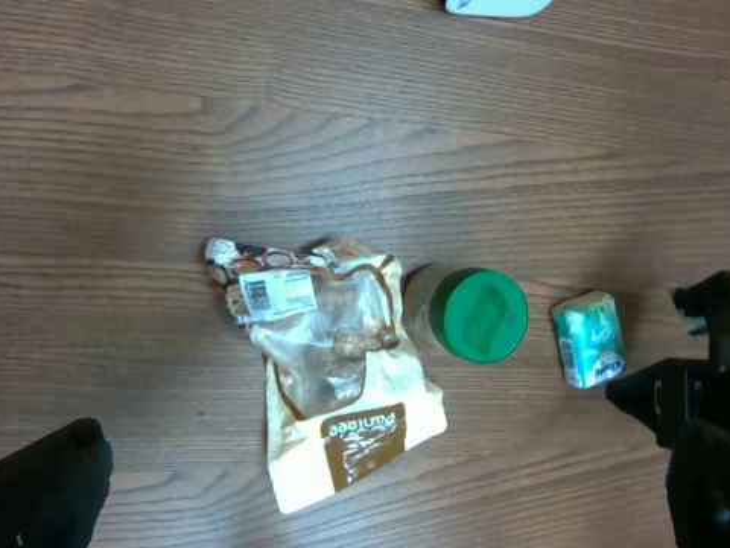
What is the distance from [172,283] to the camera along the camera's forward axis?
0.368 meters

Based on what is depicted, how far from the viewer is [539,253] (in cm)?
44.4

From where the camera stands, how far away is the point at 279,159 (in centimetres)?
38.0

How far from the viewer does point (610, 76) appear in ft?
1.469

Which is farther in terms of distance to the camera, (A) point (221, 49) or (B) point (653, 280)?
(B) point (653, 280)

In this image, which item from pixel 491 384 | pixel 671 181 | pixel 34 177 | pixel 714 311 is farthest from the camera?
pixel 671 181

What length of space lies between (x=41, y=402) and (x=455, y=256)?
338mm

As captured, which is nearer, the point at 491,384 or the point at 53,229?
the point at 53,229

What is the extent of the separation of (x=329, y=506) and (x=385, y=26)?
396mm

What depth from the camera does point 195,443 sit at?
1.255 ft

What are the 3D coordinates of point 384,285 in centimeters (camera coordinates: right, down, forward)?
(1.4, 0.9, 38.0)

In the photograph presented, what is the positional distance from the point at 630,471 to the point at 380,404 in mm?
292

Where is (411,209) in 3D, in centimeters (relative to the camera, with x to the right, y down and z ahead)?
(3.8, -5.4, 41.0)

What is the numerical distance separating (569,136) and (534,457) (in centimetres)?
29.6

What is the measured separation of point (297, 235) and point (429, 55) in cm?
18.2

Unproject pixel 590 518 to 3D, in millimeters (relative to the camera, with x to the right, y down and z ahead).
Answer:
(222, 240, 483)

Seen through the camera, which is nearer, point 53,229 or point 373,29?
point 53,229

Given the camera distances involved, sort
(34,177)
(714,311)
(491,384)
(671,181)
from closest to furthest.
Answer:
(34,177) < (714,311) < (491,384) < (671,181)

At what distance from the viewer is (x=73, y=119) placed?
0.343 metres

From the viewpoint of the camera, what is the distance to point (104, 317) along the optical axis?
358mm

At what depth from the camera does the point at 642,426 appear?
0.490 m

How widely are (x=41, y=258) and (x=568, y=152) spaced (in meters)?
0.433

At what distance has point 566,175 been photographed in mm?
445
